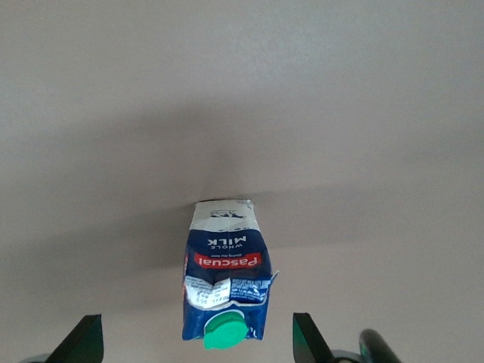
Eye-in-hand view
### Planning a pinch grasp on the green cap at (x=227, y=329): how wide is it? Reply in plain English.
Width-wise, the green cap at (x=227, y=329) comes in at 3.4cm.

